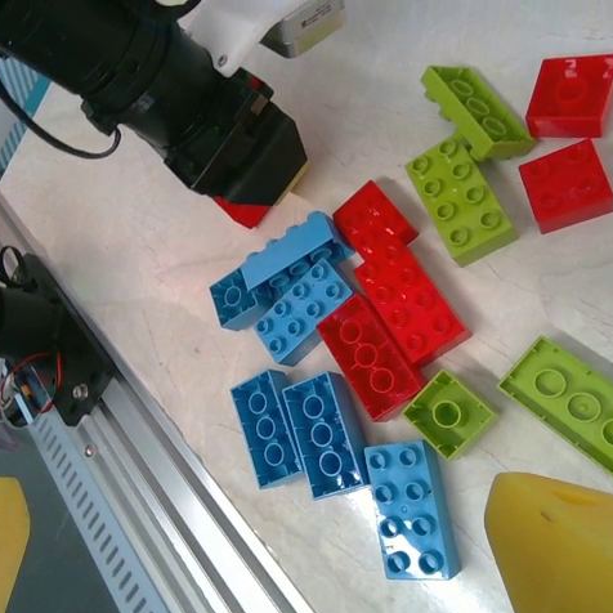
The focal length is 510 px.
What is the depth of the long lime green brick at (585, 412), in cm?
22.0
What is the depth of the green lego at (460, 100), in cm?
27.6
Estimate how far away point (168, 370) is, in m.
0.39
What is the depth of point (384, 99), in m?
0.32
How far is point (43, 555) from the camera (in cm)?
43.2
